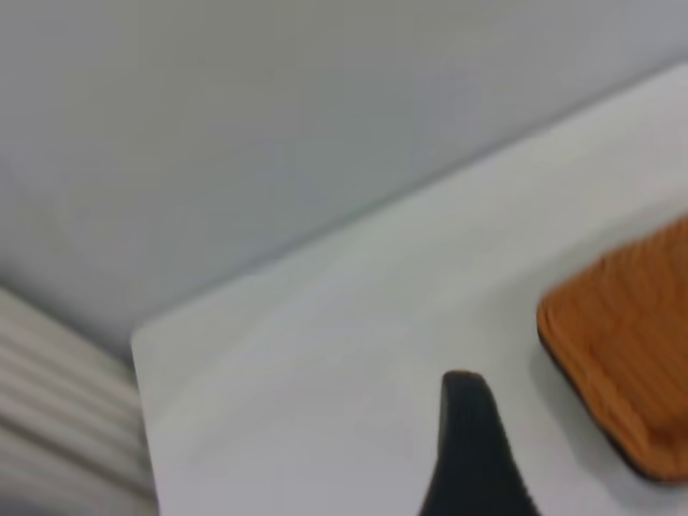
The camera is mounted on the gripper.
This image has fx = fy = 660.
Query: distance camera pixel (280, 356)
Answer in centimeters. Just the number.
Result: 81.6
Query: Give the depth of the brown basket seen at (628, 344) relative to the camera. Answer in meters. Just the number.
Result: 0.650
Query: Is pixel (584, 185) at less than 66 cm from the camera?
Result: nope
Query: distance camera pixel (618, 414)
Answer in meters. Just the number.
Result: 0.557
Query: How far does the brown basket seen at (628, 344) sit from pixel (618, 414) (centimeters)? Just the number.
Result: 11.5
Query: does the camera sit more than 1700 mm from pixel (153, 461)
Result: nope
